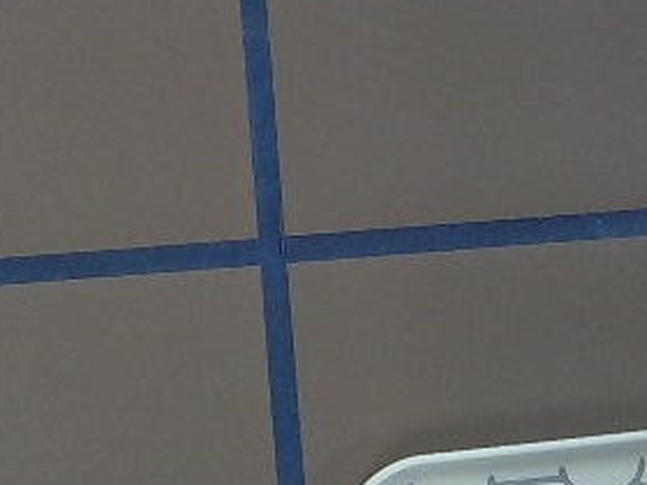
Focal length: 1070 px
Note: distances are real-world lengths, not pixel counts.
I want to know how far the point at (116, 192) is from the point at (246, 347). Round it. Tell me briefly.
Approximately 7 centimeters.

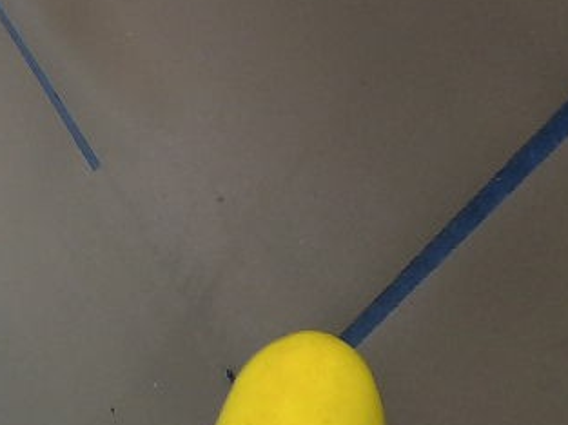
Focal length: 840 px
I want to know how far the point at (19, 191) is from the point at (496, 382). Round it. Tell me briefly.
Approximately 41 centimeters.

